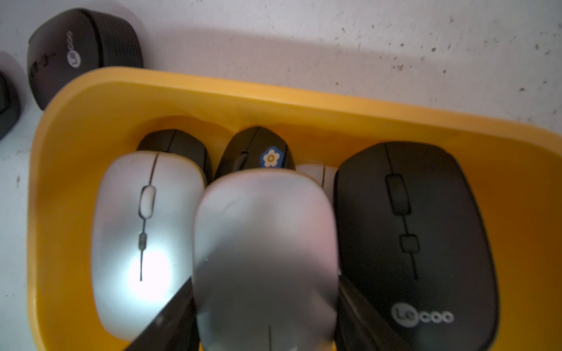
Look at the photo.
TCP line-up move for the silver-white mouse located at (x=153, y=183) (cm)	6.3 left / 3.8 up
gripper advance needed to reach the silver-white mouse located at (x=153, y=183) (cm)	2.7
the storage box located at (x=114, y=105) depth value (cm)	10.3
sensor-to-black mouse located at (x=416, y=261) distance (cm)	8.1
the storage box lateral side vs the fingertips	left
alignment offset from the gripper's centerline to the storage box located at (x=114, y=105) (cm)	8.4 left / 7.2 up
